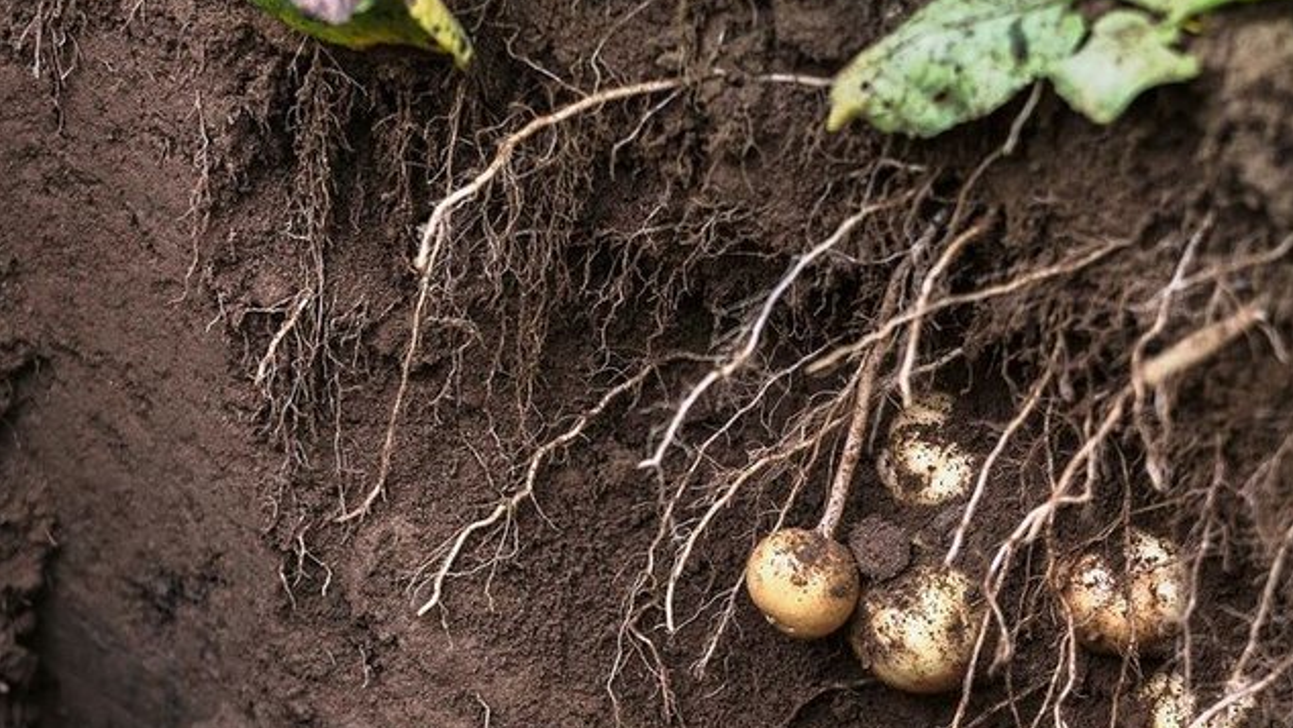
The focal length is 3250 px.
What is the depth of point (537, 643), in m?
0.810
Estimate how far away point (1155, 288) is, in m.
0.702
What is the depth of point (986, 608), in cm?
75.6
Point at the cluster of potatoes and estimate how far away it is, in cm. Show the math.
Position in the image: (949, 600)
Edge pixels: (767, 537), (1243, 704)
Size in the image = sqrt((1243 - 767)^2 + (704 - 537)^2) = 504 px
Physical size ≈ 11.8 cm
Depth = focal length * physical size / size in the image = 3250 * 11.8 / 504 = 76.1 cm
